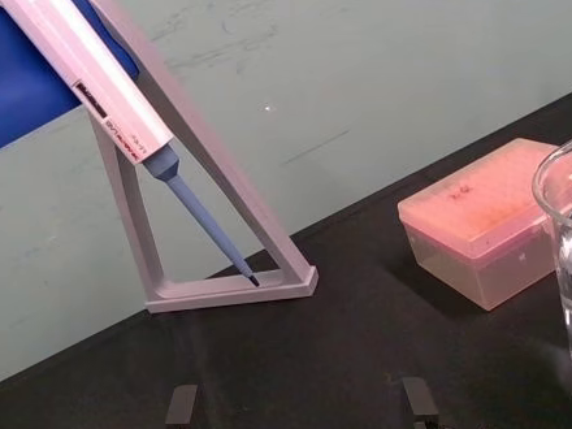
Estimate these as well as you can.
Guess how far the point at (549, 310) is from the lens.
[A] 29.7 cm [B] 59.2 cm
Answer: A
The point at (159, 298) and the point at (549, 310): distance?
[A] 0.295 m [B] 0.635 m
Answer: A
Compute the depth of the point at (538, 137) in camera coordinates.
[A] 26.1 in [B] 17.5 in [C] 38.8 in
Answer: B
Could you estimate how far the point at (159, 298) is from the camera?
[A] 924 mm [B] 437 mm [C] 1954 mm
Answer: B
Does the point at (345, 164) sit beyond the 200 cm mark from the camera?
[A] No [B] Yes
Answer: A
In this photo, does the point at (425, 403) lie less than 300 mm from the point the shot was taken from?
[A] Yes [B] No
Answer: A
